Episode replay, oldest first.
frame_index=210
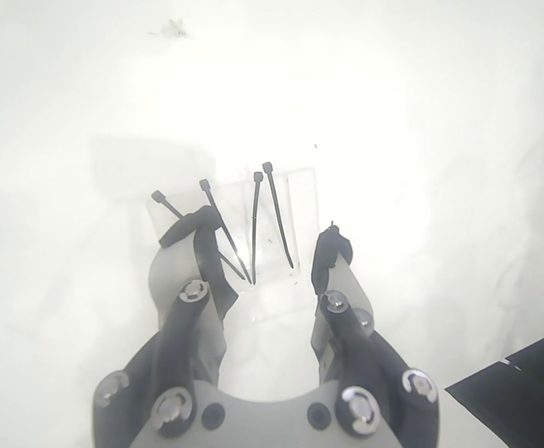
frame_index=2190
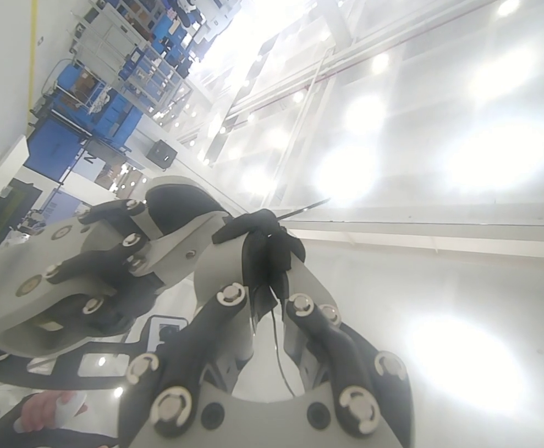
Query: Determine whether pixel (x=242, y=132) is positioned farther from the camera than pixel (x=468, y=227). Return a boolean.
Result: True
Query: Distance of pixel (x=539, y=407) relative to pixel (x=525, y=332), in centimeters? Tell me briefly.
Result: Estimated: 138.3 centimetres.
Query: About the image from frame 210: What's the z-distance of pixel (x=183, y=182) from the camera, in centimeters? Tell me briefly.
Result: 16.5 centimetres from the camera.
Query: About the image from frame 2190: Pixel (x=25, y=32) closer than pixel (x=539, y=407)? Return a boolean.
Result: True
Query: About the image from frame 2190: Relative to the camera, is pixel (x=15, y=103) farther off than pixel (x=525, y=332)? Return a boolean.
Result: False
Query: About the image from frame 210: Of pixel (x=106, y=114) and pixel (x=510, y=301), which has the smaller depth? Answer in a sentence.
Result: Pixel (x=106, y=114) is closest.
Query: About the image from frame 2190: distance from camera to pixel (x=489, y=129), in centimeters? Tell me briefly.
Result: Looks like 663.3 centimetres.
